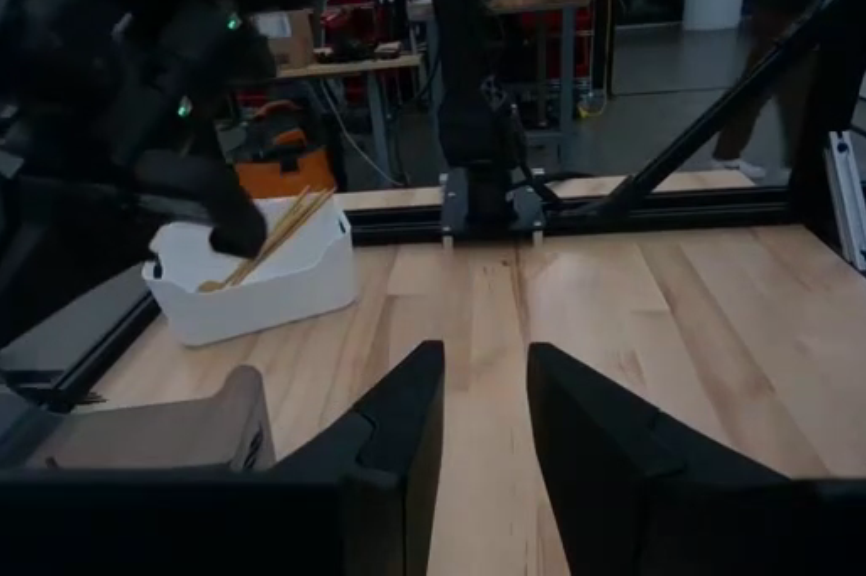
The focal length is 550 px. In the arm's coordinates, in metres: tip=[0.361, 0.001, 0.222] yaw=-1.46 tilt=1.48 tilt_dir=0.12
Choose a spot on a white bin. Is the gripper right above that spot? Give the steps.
White bin: at (300, 287)
Spot straight below the gripper: below the image
Error right in the image ≈ -0.164 m
Error up in the image ≈ 0.381 m
Image right, in the arm's axes = (cos(yaw), sin(yaw)) = (cos(-1.46), sin(-1.46)) = (0.111, -0.994)
Image up, in the arm's axes = (-sin(yaw), cos(yaw)) = (0.994, 0.111)
Move = error right × image right + error up × image up = -0.164 × (0.111, -0.994) + 0.381 × (0.994, 0.111) = (0.361, 0.205) m
Goal = tip + move = (0.361, 0.001) + (0.361, 0.205) = (0.722, 0.206) m
Distance to move = √(0.361² + 0.205²) = 0.415 m
Lined up (within 0.02 m)? 0.415 ≥ 0.02, so no
